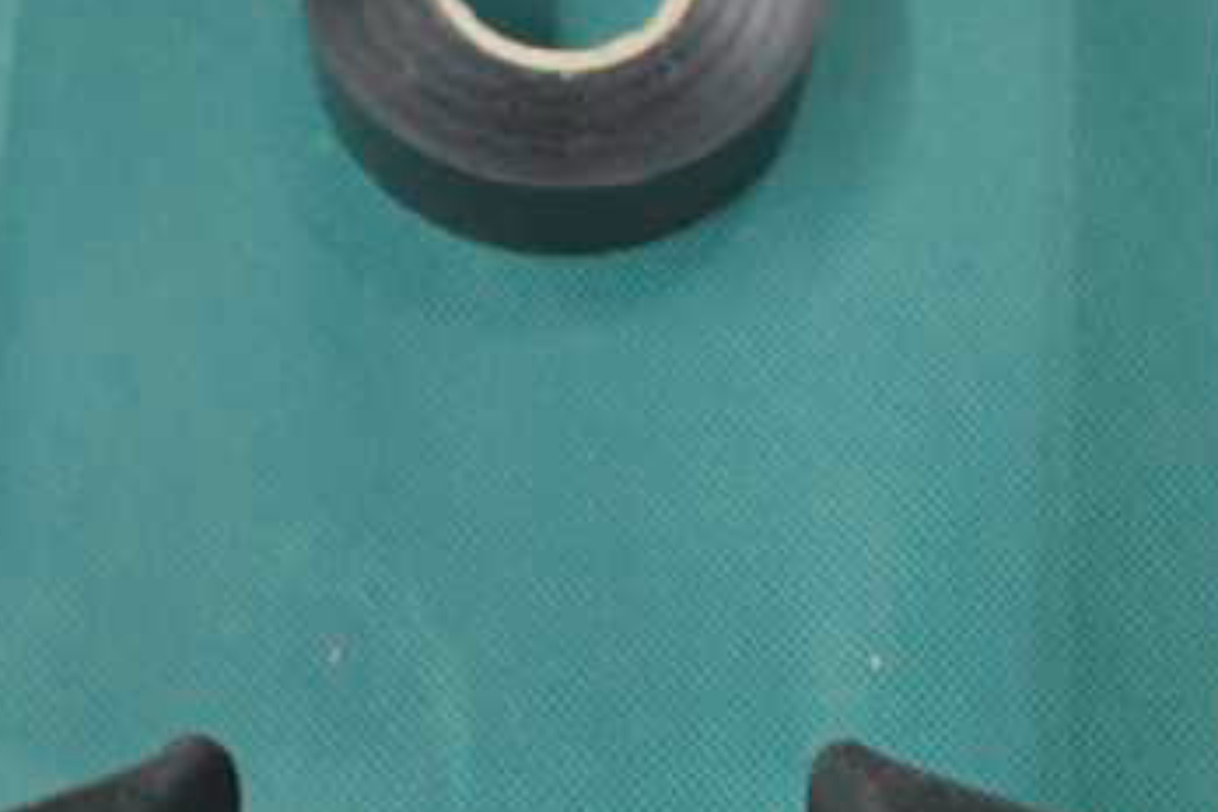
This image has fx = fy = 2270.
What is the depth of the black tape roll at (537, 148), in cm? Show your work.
Real span ≈ 6.4 cm
Opposite edges: (316, 50), (810, 50)
Apparent span = 810 - 316 = 494 px
Distance = focal length * real span / apparent span = 2270 * 6.4 / 494 = 29.4 cm
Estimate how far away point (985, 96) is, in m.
0.314
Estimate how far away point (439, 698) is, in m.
0.288
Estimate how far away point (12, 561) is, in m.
0.292
